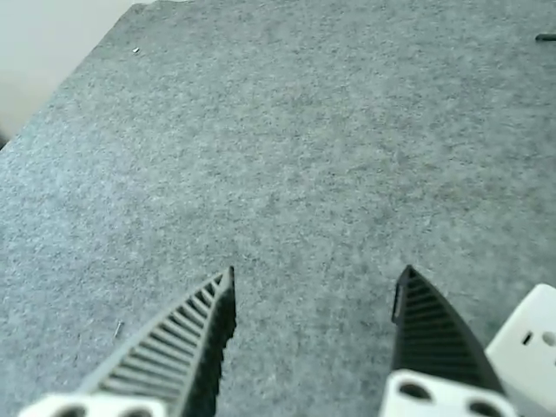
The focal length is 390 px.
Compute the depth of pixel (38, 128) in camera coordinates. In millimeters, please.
Somewhere near 418 mm.
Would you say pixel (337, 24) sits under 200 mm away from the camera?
nope
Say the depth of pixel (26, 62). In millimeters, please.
It's 750 mm away.
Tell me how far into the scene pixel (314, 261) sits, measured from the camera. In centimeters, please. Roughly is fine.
Estimated at 22 cm.
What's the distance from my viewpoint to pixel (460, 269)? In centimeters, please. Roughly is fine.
Looks like 19 cm.
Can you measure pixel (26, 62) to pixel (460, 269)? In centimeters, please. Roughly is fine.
86 cm
